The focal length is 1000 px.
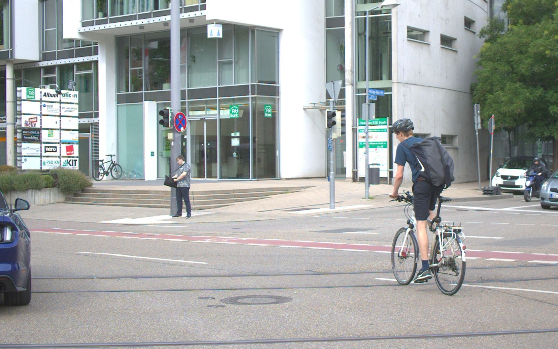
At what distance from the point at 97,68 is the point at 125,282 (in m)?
37.1

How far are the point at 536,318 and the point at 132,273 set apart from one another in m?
6.07

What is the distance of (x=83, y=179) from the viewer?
3591 cm

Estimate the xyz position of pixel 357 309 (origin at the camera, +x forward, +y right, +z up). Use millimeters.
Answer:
(10181, 817, -1400)

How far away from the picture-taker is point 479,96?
46.6m

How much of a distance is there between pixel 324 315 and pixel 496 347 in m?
2.13

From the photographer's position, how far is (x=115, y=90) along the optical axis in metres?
46.4

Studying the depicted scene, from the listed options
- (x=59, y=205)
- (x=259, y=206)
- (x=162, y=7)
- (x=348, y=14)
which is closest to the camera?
(x=259, y=206)

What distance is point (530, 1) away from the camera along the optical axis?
43.9 m

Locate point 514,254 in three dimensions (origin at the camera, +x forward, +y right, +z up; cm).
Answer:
(1615, 386, -135)

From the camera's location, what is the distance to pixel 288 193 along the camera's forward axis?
3595 centimetres

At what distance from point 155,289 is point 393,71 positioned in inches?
1383

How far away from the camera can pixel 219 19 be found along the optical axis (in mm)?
39257

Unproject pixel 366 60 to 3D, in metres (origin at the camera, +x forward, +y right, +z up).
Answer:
(41.72, 3.73, 4.57)

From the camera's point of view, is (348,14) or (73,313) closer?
(73,313)

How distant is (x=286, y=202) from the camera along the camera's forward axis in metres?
33.8

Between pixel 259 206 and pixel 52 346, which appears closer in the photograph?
pixel 52 346

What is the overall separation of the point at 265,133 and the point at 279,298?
3037 centimetres

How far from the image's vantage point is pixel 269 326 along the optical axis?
8.99m

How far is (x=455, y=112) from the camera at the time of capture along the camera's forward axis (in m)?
43.6

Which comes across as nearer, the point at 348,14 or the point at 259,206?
the point at 259,206

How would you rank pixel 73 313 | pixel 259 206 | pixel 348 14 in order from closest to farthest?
pixel 73 313
pixel 259 206
pixel 348 14

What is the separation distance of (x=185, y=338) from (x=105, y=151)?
40.0m
